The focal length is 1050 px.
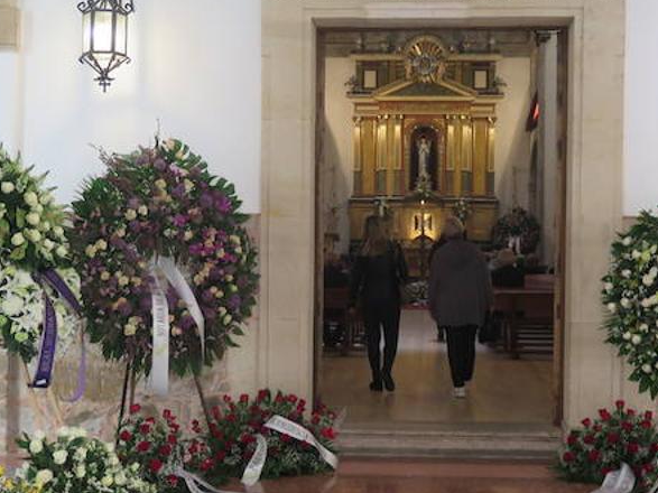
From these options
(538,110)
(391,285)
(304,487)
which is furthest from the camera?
(538,110)

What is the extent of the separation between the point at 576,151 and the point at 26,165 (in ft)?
12.5

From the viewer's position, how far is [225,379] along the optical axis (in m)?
7.26

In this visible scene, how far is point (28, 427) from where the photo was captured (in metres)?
7.32

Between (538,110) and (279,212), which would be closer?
(279,212)

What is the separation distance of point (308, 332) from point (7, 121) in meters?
2.52

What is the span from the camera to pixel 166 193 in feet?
21.1

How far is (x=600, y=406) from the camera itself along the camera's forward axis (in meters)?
7.04

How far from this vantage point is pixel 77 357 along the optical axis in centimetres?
723

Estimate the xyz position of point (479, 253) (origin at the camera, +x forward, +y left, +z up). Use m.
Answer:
(9.08, -1.31, -0.06)

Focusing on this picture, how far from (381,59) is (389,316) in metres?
13.0

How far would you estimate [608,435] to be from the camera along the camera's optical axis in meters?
6.41

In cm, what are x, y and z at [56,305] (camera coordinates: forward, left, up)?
(565, 146, -32)

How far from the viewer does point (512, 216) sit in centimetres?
1836

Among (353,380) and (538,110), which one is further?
(538,110)

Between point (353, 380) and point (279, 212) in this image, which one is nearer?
point (279, 212)

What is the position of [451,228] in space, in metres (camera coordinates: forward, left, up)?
(9.01, -1.05, 0.16)

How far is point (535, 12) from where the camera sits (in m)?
7.13

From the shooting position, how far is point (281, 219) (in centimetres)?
726

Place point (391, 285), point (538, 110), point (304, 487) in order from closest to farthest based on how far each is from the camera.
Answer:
point (304, 487) → point (391, 285) → point (538, 110)

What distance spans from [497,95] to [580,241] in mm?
14374

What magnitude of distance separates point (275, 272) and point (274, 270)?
17 mm

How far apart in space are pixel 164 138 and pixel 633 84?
3.23 m
